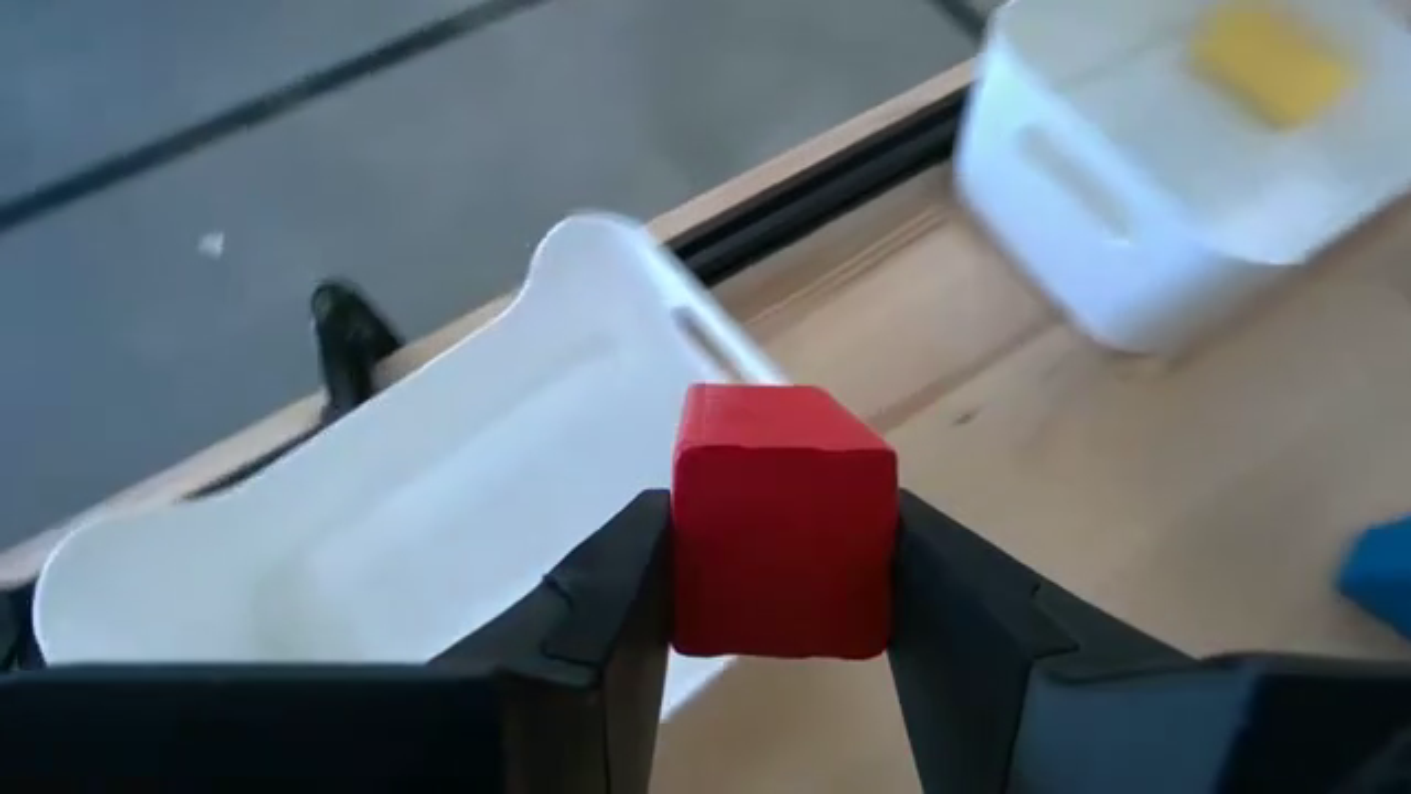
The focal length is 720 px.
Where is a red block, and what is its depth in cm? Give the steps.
Pixel: (785, 470)
Edge pixels: (674, 519), (897, 524)
Size in the image = √((897 - 674)² + (524 - 519)²) = 223 px
Actual size ≈ 2.9 cm
Distance = focal length × actual size / size in the image = 720 × 2.9 / 223 = 9.4 cm
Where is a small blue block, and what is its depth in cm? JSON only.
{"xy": [1374, 581], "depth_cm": 25.1}
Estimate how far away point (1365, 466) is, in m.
0.28
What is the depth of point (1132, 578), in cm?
26.9
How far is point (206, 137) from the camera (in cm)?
151.1
